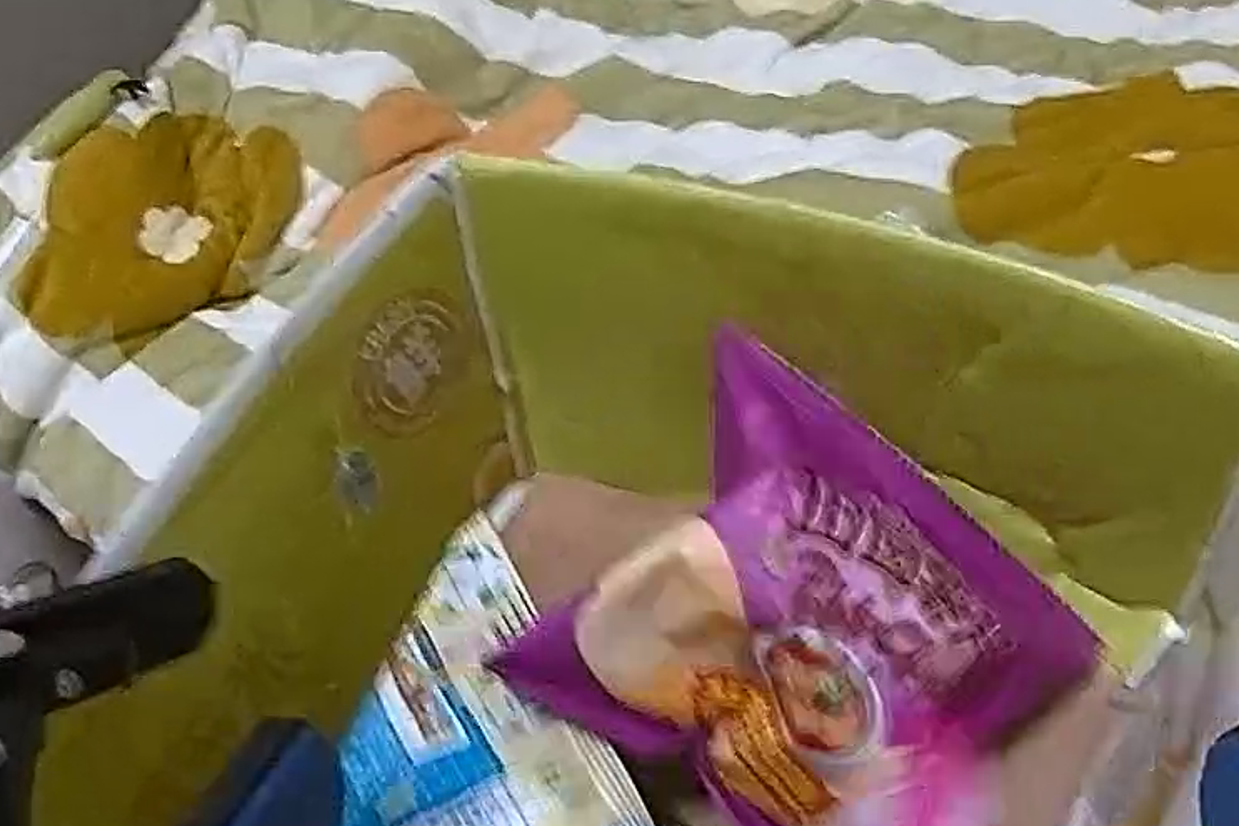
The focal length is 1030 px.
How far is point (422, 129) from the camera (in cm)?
86.8
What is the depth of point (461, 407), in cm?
32.7
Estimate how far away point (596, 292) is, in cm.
32.3
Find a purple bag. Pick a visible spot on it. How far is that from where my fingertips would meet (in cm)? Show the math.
Where the fingertips would meet: at (774, 720), depth: about 12.9 cm
Purple bag: at (829, 624), depth: about 23.6 cm
Forward = object depth - fingertip depth = 23.6 - 12.9 = 10.7 cm
Right of the fingertips: about 1.4 cm
Down from the fingertips: about 0.7 cm
Straight-line distance = sqrt(forward^2 + right^2 + down^2) = sqrt(10.7^2 + 1.4^2 + 0.7^2) = 10.8 cm
